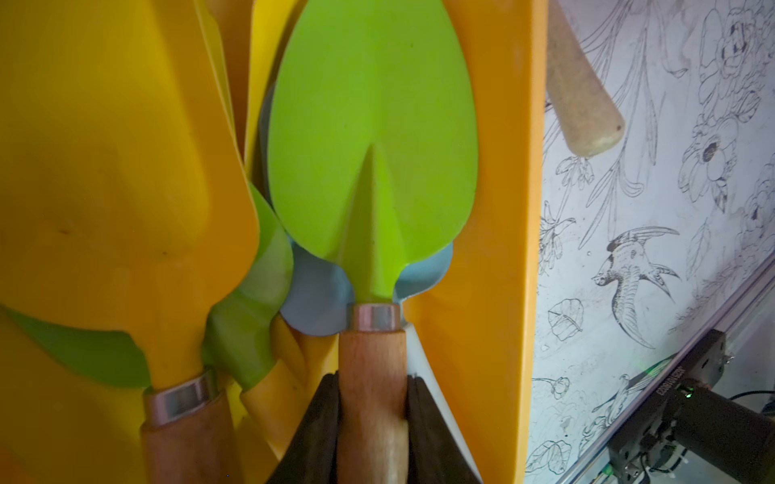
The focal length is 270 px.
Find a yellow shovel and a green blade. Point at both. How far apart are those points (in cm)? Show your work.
Yellow shovel: at (130, 230), depth ≈ 7.1 cm
Green blade: at (372, 125), depth ≈ 8.6 cm
Difference in the image plane ≈ 7.1 cm
Depth difference = 8.6 − 7.1 = 1.5 cm
Distance = √(difference in the image plane² + depth difference²) = √(7.1² + 1.5²) = 7.3 cm
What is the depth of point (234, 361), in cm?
8.5
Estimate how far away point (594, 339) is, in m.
0.23
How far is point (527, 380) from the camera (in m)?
0.10
